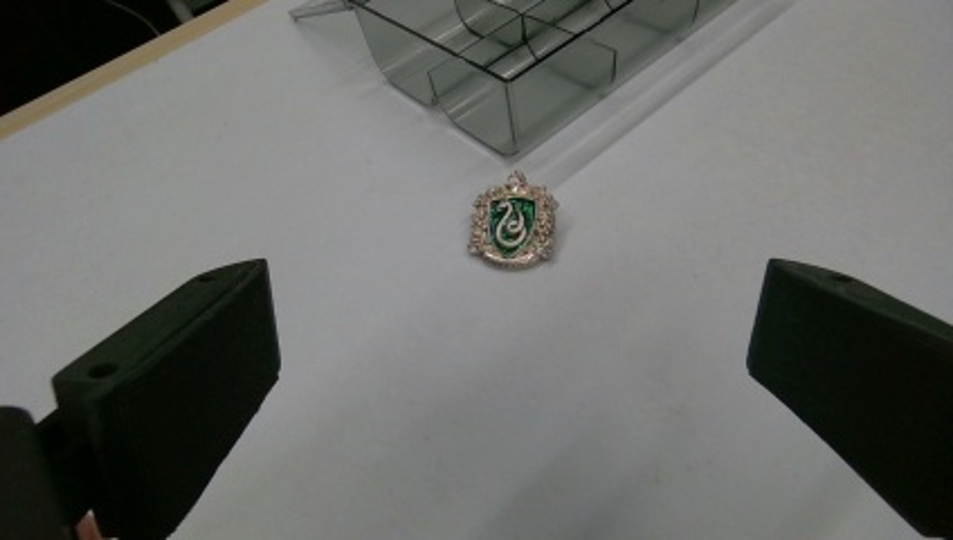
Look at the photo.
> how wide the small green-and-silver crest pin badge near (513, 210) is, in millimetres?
32
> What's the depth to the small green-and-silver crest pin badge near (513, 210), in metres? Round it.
0.19
